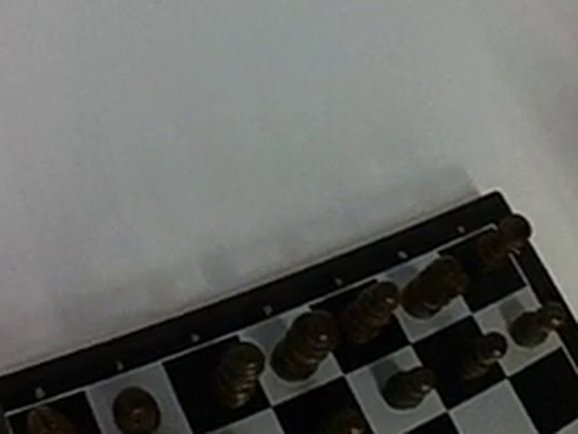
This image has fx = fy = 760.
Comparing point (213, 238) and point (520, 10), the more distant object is point (520, 10).
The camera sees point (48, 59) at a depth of 0.350 m.
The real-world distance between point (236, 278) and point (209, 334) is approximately 0.035 m.
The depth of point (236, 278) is 0.325 m.
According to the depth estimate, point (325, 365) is 0.300 m from the camera.
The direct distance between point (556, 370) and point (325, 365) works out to 0.102 m.
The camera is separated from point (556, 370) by 0.315 m.
